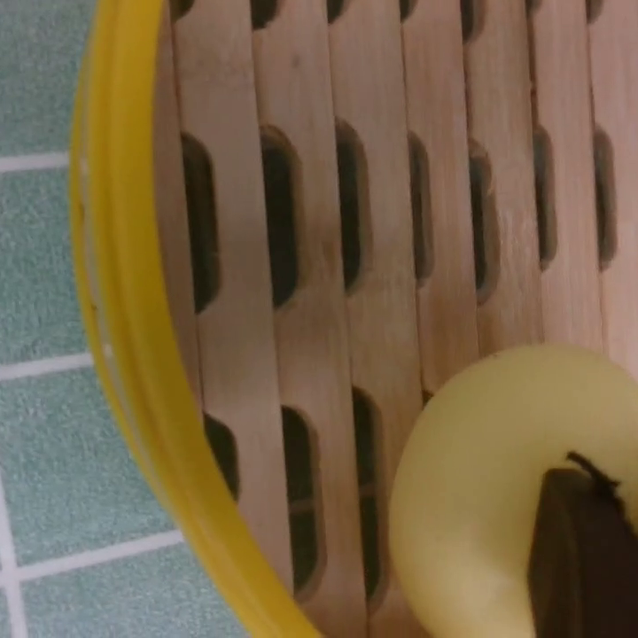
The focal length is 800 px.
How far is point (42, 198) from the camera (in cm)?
15.8
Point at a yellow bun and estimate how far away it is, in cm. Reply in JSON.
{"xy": [545, 401], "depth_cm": 11.1}
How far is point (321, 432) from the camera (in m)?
0.141
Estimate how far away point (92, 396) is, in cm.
16.1
